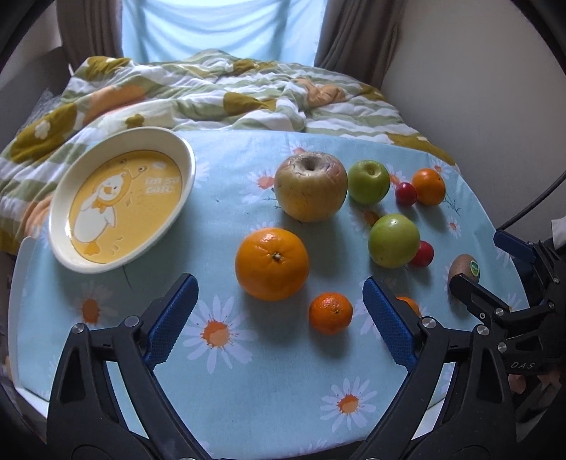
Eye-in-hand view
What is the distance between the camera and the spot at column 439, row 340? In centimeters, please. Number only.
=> 5.4
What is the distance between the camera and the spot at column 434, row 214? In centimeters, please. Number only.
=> 27.1
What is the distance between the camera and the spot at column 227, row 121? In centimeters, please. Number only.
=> 61.3
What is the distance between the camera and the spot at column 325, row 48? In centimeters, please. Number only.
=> 104.1
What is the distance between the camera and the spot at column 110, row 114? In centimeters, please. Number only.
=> 50.2
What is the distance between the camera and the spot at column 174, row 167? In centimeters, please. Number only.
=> 23.5
